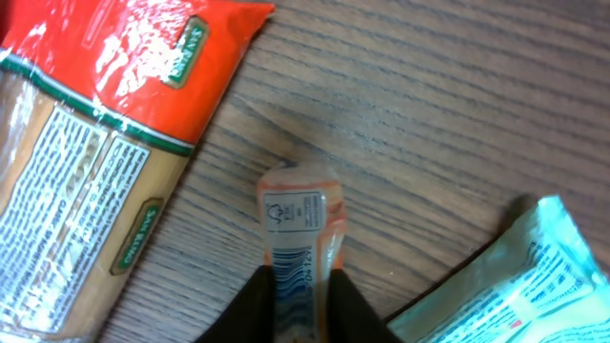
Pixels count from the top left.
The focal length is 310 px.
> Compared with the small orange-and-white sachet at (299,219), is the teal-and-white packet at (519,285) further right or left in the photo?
right
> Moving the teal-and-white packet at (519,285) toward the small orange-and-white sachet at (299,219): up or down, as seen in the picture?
up
